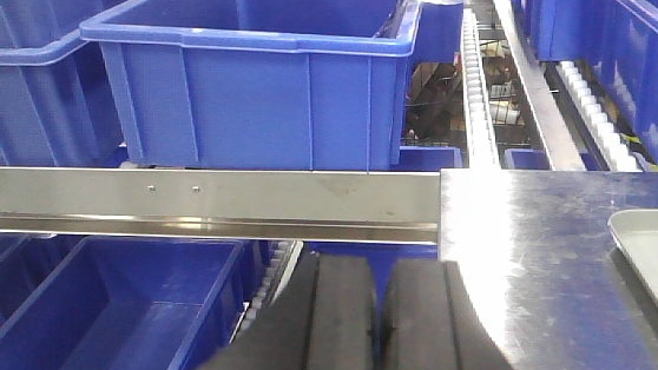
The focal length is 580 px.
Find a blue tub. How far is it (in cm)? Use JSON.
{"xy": [250, 63], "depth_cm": 59.6}
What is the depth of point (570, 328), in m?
0.365
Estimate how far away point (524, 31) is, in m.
1.158
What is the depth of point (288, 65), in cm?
59.4
